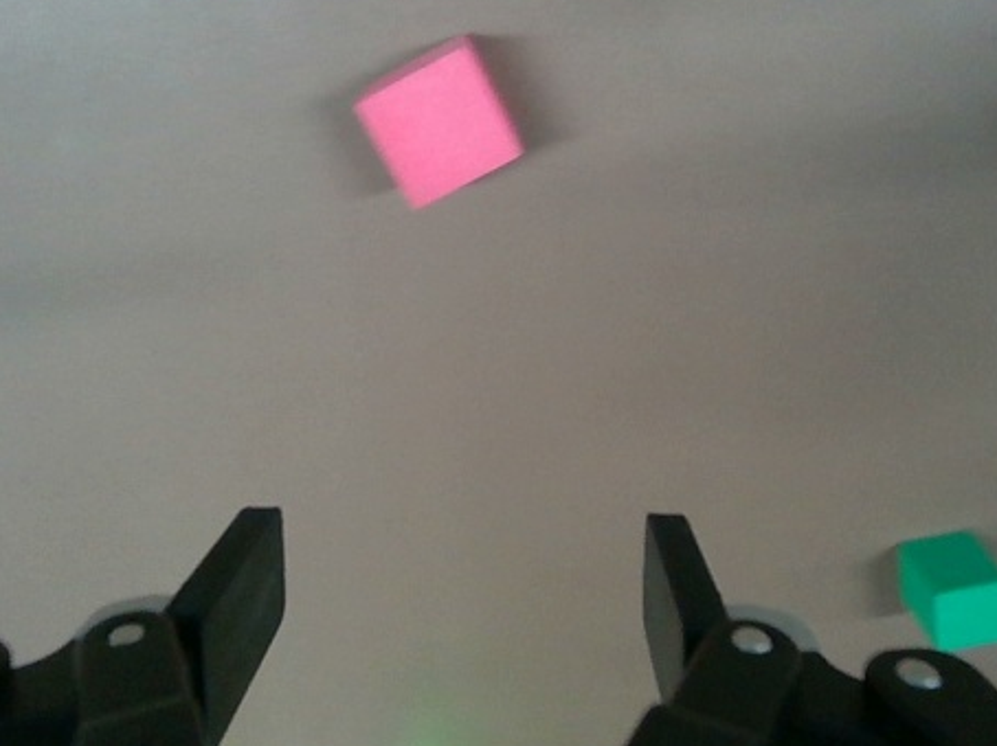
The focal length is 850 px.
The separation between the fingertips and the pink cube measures twenty-seven centimetres.
